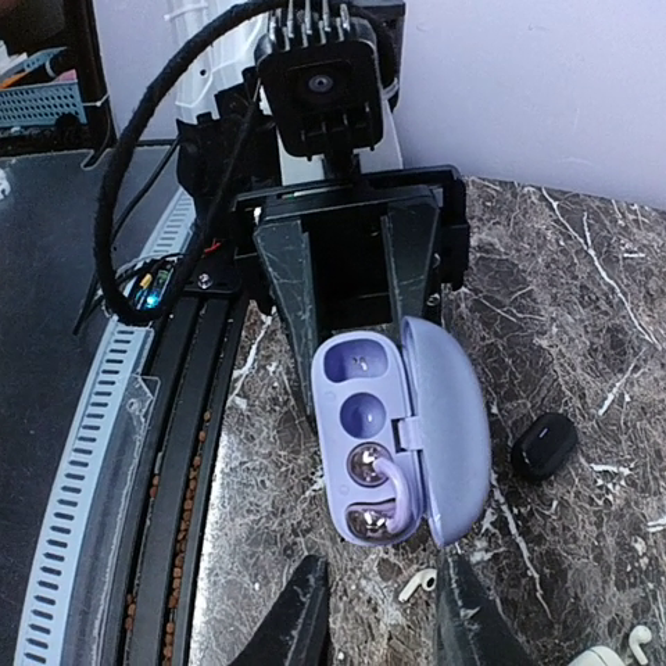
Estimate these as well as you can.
Operator: In a selfie-style mirrored version of this photo, is the lid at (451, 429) on the right side?
Robot: no
Operator: If someone looks at a mirrored copy of this photo, which side, right or left, should they search for the lid?
Robot: left
